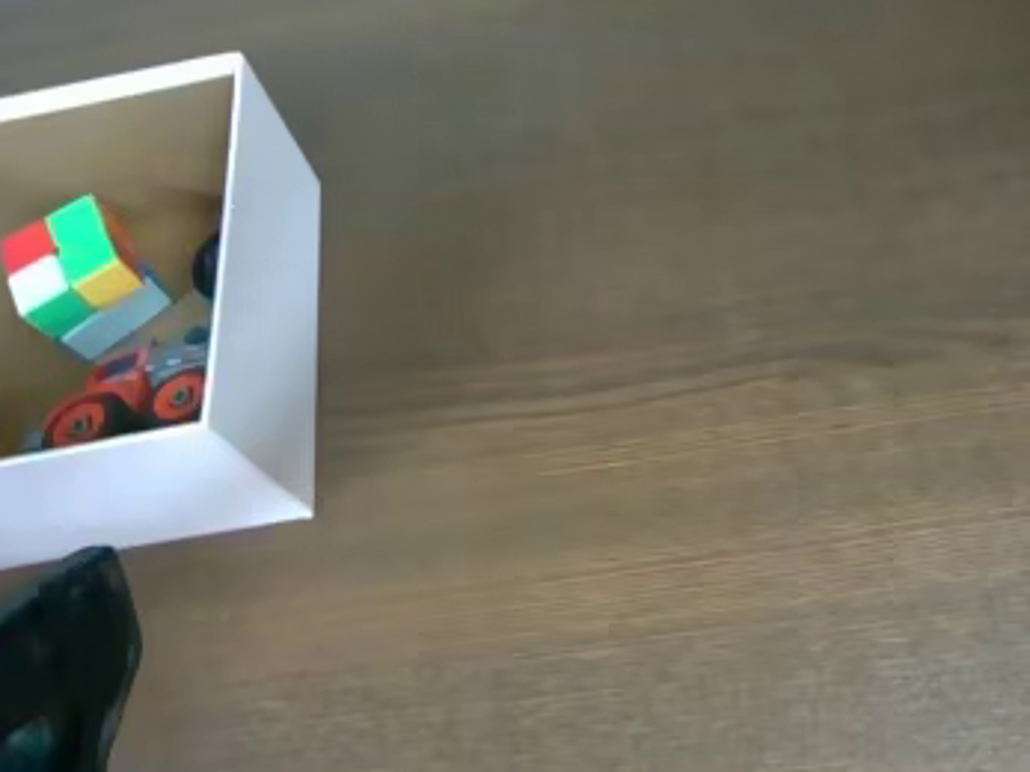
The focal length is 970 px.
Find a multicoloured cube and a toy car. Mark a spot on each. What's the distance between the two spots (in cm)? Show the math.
Multicoloured cube: at (69, 268), depth ≈ 45.1 cm
Toy car: at (143, 390), depth ≈ 41.1 cm
Gap in the image plane ≈ 7.5 cm
Depth gap = 45.1 − 41.1 = 4.0 cm
Total distance = √(gap in the image plane² + depth gap²) = √(7.5² + 4.0²) = 8.5 cm
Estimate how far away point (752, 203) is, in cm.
48.2
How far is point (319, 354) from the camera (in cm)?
46.6
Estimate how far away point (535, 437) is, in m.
0.429
